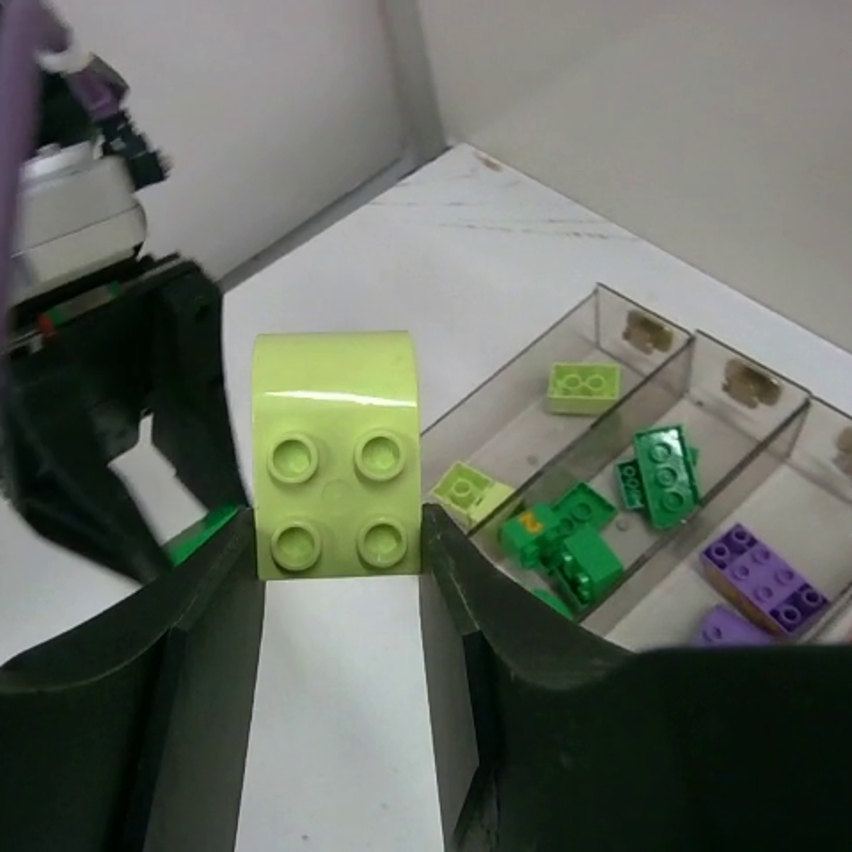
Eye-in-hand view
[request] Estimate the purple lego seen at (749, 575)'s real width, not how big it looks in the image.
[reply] 0.037 m
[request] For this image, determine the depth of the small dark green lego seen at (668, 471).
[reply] 0.449 m
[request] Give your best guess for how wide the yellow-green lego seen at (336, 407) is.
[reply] 0.031 m
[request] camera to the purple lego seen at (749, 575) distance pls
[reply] 0.394 m
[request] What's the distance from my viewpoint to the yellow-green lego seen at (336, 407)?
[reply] 0.134 m
